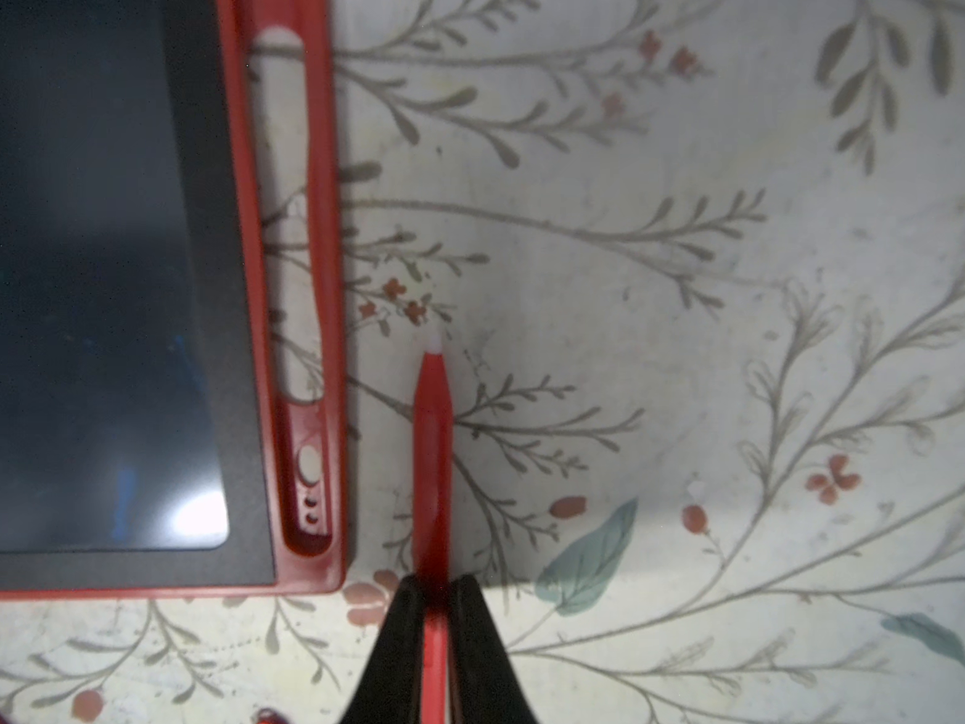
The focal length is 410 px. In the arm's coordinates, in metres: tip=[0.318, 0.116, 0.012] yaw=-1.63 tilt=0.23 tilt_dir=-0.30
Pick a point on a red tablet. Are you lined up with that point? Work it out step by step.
Red tablet: at (89, 438)
Going straight down, the gripper lands at: (446, 599)
Offset right in the picture ≈ -0.071 m
Offset up in the picture ≈ 0.039 m
Picture right, in the arm's axes = (cos(yaw), sin(yaw)) = (cos(-1.63), sin(-1.63)) = (-0.059, -0.998)
Picture up, in the arm's axes = (-sin(yaw), cos(yaw)) = (0.998, -0.059)
Move = offset right * picture right + offset up * picture up = -0.071 * (-0.059, -0.998) + 0.039 * (0.998, -0.059) = (0.043, 0.069) m
Goal = tip + move = (0.318, 0.116) + (0.043, 0.069) = (0.361, 0.185) m
Distance to move = sqrt(0.043^2 + 0.069^2) = 0.081 m
Lined up (within 0.02 m)? 0.081 >= 0.02, so no
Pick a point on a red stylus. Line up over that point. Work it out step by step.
Red stylus: at (431, 402)
Going straight down, the gripper lands at: (446, 599)
Offset right in the picture ≈ -0.004 m
Offset up in the picture ≈ 0.045 m
Picture right, in the arm's axes = (cos(yaw), sin(yaw)) = (cos(-1.63), sin(-1.63)) = (-0.059, -0.998)
Picture up, in the arm's axes = (-sin(yaw), cos(yaw)) = (0.998, -0.059)
Move = offset right * picture right + offset up * picture up = -0.004 * (-0.059, -0.998) + 0.045 * (0.998, -0.059) = (0.045, 0.001) m
Goal = tip + move = (0.318, 0.116) + (0.045, 0.001) = (0.363, 0.117) m
Distance to move = sqrt(0.045^2 + 0.001^2) = 0.045 m
Lined up before the move (within 0.02 m)? 0.045 >= 0.02, so no
